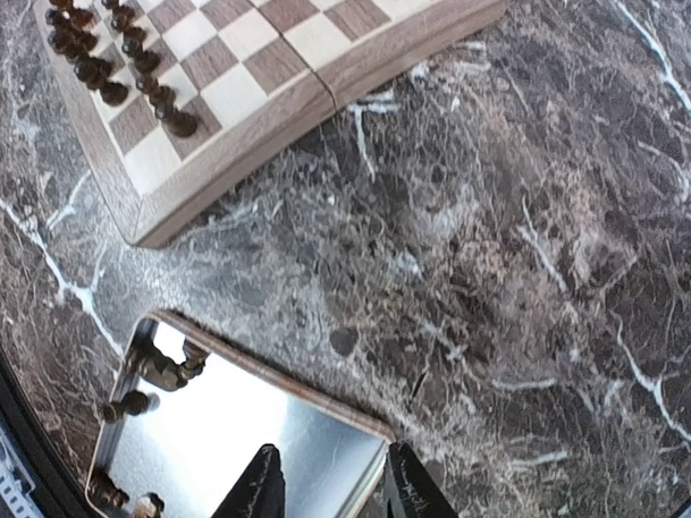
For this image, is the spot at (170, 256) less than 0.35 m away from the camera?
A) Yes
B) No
A
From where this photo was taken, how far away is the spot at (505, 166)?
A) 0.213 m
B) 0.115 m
A
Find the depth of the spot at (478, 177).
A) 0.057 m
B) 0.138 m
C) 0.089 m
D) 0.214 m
D
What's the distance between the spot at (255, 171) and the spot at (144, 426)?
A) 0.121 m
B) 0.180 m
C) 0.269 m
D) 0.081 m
B
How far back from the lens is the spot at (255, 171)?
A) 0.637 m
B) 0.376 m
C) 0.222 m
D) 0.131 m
C
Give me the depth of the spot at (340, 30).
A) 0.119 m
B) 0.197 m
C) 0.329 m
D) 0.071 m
B
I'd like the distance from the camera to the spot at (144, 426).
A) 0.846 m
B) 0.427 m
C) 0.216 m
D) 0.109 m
C
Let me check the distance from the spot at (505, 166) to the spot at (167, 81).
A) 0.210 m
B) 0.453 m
A
